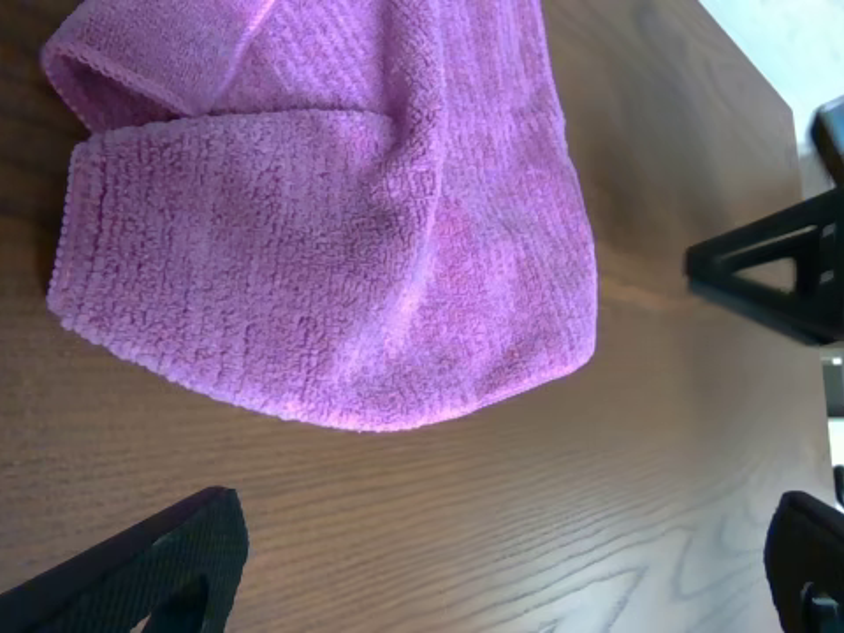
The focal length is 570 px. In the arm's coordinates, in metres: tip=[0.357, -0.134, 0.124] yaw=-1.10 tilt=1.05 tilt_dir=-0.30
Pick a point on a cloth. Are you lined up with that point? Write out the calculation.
Cloth: pixel (326, 247)
Where the gripper would land if lowered vertically: (170, 480)
Offset right in the image ~ 0.035 m
Offset up in the image ~ 0.083 m
Image right, in the arm's axes = (cos(yaw), sin(yaw)) = (cos(-1.10), sin(-1.10)) = (0.454, -0.891)
Image up, in the arm's axes = (-sin(yaw), cos(yaw)) = (0.891, 0.454)
Move = offset right * image right + offset up * image up = 0.035 * (0.454, -0.891) + 0.083 * (0.891, 0.454) = (0.090, 0.006) m
Goal = tip + move = (0.357, -0.134) + (0.090, 0.006) = (0.447, -0.128) m
Length of the move = sqrt(0.090**2 + 0.006**2) = 0.090 m
Lined up (within 0.02 m)? 0.090 >= 0.02, so no
